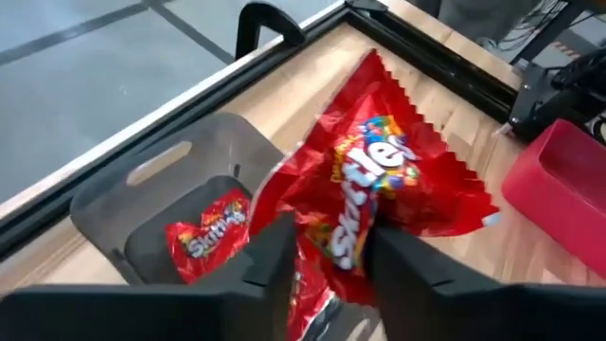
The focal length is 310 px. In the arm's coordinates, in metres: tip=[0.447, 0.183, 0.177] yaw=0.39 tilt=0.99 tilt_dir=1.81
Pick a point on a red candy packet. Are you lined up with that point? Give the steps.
Red candy packet: pixel (379, 170)
Where the gripper would land, going straight down: (333, 226)
Offset right in the picture ≈ 0.004 m
Offset up in the picture ≈ 0.004 m
Picture right, in the arm's axes = (cos(yaw), sin(yaw)) = (cos(0.39), sin(0.39)) = (0.925, 0.380)
Picture up, in the arm's axes = (-sin(yaw), cos(yaw)) = (-0.380, 0.925)
Move = offset right * picture right + offset up * picture up = 0.004 * (0.925, 0.380) + 0.004 * (-0.380, 0.925) = (0.002, 0.005) m
New position = tip + move = (0.447, 0.183) + (0.002, 0.005) = (0.449, 0.188) m
Length of the move = sqrt(0.002^2 + 0.005^2) = 0.005 m
Lined up (within 0.02 m)? 0.005 < 0.02, so yes
